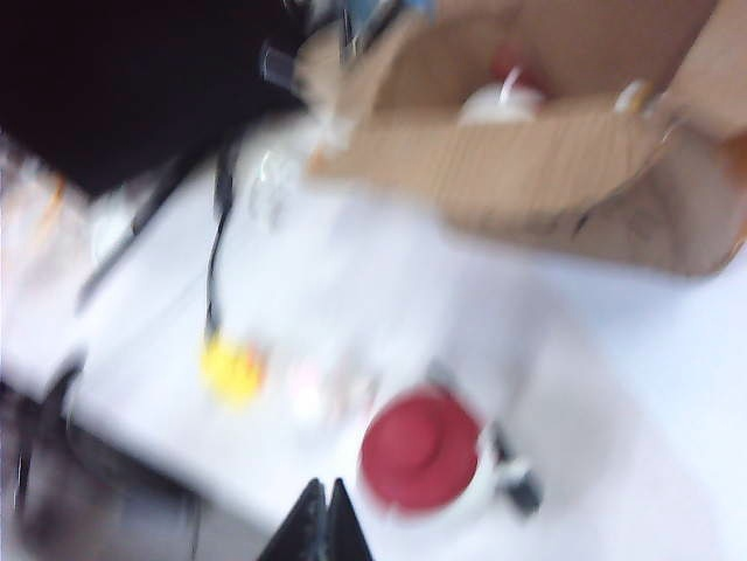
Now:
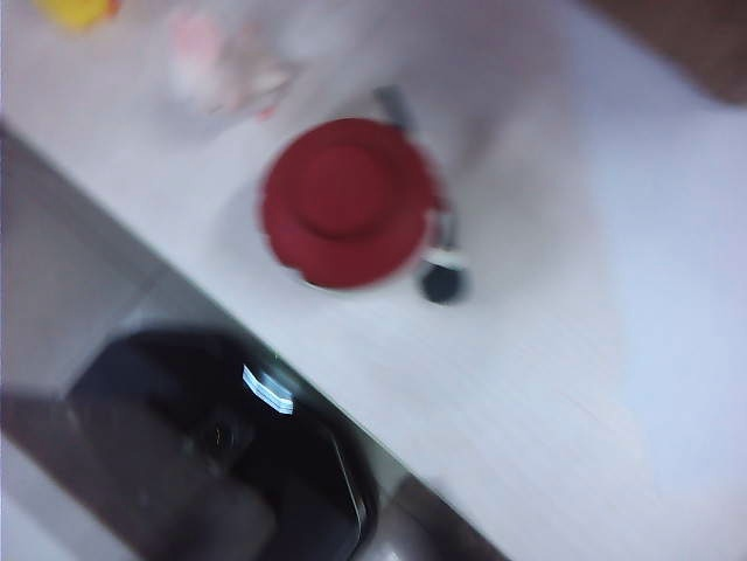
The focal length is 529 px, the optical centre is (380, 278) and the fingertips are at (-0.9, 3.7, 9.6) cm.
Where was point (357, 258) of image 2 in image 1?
[434, 480]
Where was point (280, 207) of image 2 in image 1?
[374, 463]
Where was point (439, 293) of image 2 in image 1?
[527, 506]
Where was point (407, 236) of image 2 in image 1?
[465, 453]
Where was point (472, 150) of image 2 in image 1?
[517, 391]
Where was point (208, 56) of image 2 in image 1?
[314, 385]
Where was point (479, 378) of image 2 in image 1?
out of view
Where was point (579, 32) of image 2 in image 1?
[561, 277]
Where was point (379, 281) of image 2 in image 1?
[460, 495]
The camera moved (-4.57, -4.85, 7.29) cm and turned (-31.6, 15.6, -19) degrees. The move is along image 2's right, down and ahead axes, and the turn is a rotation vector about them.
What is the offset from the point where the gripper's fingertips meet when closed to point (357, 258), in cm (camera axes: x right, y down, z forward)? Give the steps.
Match in image 1: (434, 480)
Lens distortion: small
Corrected for the turn = (434, 480) rotated by (31.6, -15.6, 19) degrees = (270, 164)
Disparity in y = 164 - 258 = -94 px
Pixels from centre = 164 - 278 = -114 px
Depth = (focal length * move down - pixels from centre * move ahead) / disparity = (529 * (-4.85) - (-114) * 7.29) / (-94) = (-2565.65 - (-831.06)) / (-94) = -1734.59 / (-94) = 18.5 cm
Right of the camera = (x - centre x) * depth / focal length = (357 - 380) * 18.5 / 529 = -0.8 cm
Down from the camera = (y - centre y) * depth / focal length = (258 - 278) * 18.5 / 529 = -0.7 cm
From the fingertips = (right, down, depth) - fingertips = (-0.8, -0.7, 18.5) - (-0.9, 3.7, 9.6) = (0.1, -4.4, 8.9) cm
Is that point where the fingertips would close? no
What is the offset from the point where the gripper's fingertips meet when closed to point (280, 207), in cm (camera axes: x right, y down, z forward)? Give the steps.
Match in image 1: (374, 463)
Lens distortion: small
Corrected for the turn = (374, 463) rotated by (31.6, -15.6, 19) degrees = (215, 130)
Disparity in y = 130 - 207 = -77 px
Pixels from centre = 130 - 278 = -148 px
Depth = (focal length * move down - pixels from centre * move ahead) / disparity = (529 * (-4.85) - (-148) * 7.29) / (-77) = (-2565.65 - (-1078.92)) / (-77) = -1486.73 / (-77) = 19.3 cm
Right of the camera = (x - centre x) * depth / focal length = (280 - 380) * 19.3 / 529 = -3.6 cm
Down from the camera = (y - centre y) * depth / focal length = (207 - 278) * 19.3 / 529 = -2.6 cm
From the fingertips = (right, down, depth) - fingertips = (-3.6, -2.6, 19.3) - (-0.9, 3.7, 9.6) = (-2.7, -6.3, 9.7) cm
Is that point where the fingertips would close? no
